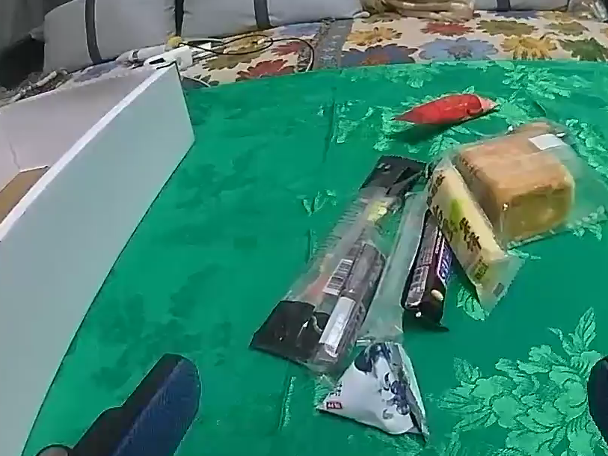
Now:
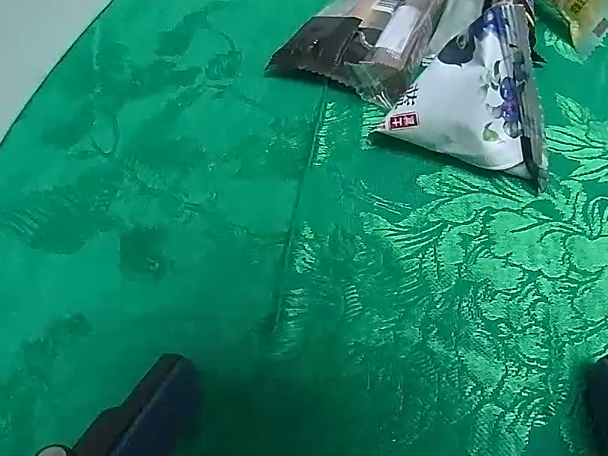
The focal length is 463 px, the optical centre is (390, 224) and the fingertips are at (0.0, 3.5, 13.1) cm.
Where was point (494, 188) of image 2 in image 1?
[396, 443]
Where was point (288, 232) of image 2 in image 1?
out of view
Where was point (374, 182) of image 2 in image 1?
[320, 442]
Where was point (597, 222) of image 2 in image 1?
out of view
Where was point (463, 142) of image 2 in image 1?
[371, 419]
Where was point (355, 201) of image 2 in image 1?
[307, 455]
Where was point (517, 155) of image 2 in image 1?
[409, 424]
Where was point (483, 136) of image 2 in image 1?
[382, 417]
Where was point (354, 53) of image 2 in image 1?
[308, 339]
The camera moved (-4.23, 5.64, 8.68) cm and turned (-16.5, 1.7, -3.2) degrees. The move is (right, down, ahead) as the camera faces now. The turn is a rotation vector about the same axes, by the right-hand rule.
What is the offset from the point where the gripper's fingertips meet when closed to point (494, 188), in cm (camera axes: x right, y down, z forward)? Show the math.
Match in image 1: (396, 443)
Lens distortion: large, but it mostly cancels out here
With the camera's turn undone = (396, 443) rotated by (16.5, -1.7, 3.2) degrees = (375, 296)
Parallax in x = 375 - 494 = -119 px
Pixels from centre = 375 - 390 = -15 px
Depth = (focal length · move right - pixels from centre · move ahead) / parallax = (463 · (-4.23) - (-15) · 8.68) / (-119) = (-1958.49 - (-130.2)) / (-119) = -1828.29 / (-119) = 15.4 cm
Right of the camera = (x - centre x) · depth / focal length = (494 - 390) · 15.4 / 463 = 3.5 cm
Down from the camera = (y - centre y) · depth / focal length = (188 - 224) · 15.4 / 463 = -1.2 cm
Offset = (right, down, depth) - fingertips = (3.5, -1.2, 15.4) - (0.0, 3.5, 13.1) = (3.5, -4.7, 2.3) cm
Would closing now pinch that exact spot? no
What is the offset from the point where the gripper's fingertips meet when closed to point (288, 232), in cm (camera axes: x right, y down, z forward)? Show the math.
Match in image 1: out of view, so can't triangulate
Depth by eye ≈ 13.9 cm
Right of the camera = (x - centre x) · depth / focal length = (288 - 390) · 13.9 / 463 = -3.1 cm
Down from the camera = (y - centre y) · depth / focal length = (232 - 224) · 13.9 / 463 = 0.2 cm
Offset = (right, down, depth) - fingertips = (-3.1, 0.2, 13.9) - (0.0, 3.5, 13.1) = (-3.1, -3.3, 0.8) cm
Would closing now pinch that exact spot? no
